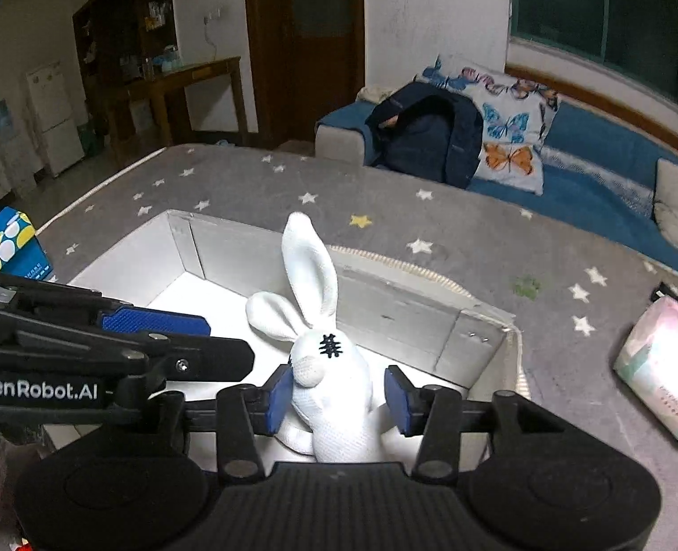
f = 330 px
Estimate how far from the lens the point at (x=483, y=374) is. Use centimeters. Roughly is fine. ~18 cm
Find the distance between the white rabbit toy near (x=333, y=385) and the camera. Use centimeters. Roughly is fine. ~15 cm
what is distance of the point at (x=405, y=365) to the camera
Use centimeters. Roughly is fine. ~22 cm
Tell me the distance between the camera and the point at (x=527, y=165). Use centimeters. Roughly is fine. ~114 cm
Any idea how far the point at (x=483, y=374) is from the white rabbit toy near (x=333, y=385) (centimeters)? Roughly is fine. ~9 cm
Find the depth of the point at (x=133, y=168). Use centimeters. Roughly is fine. ~56 cm
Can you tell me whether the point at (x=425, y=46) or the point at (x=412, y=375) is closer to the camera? the point at (x=412, y=375)
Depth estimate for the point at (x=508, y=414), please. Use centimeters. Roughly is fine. ~7 cm
